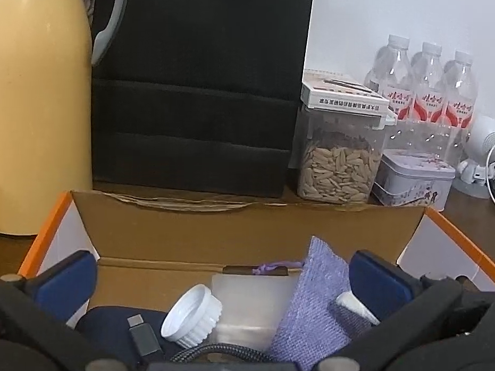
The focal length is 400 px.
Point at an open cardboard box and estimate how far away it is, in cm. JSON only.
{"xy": [253, 222], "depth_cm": 32.6}
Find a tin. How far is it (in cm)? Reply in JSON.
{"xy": [412, 181], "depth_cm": 48.4}
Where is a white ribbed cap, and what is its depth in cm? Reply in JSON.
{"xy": [192, 316], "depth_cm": 20.7}
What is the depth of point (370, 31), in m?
0.551
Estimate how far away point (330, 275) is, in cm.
25.8
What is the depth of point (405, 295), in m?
0.097
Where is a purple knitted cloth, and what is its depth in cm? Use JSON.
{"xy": [311, 311], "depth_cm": 23.0}
